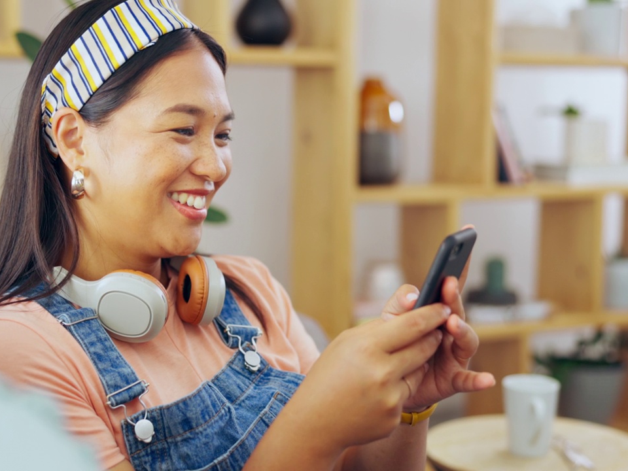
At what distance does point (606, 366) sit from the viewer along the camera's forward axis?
289cm

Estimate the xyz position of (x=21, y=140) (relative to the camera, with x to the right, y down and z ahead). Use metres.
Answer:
(-0.39, -0.13, 1.09)

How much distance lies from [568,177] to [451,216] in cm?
50

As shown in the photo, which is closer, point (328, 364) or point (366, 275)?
point (328, 364)

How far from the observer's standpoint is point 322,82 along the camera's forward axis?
2.57m

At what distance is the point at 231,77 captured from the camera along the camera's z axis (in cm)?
279

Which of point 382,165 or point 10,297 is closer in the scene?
point 10,297

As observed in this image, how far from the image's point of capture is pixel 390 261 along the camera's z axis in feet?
9.28

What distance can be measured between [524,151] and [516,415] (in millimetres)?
1878

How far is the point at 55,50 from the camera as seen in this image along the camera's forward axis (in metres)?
1.06

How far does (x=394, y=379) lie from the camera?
0.84 metres

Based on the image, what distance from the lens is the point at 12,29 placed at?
2132mm

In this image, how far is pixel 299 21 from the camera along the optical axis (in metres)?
2.66

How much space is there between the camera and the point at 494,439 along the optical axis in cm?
176

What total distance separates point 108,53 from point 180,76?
9 cm

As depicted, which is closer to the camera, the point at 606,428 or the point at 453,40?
the point at 606,428

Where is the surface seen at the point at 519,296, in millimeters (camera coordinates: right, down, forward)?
(711, 210, 2892)

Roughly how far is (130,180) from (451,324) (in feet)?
1.43

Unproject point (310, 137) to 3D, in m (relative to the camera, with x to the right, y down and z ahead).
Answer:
(-0.01, -0.32, 2.65)

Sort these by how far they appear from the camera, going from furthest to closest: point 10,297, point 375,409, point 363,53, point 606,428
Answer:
point 363,53 > point 606,428 > point 10,297 > point 375,409

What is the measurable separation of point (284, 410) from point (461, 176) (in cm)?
201

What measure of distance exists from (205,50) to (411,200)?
160cm

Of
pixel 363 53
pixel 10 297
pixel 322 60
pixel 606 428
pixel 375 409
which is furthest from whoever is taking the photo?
pixel 363 53
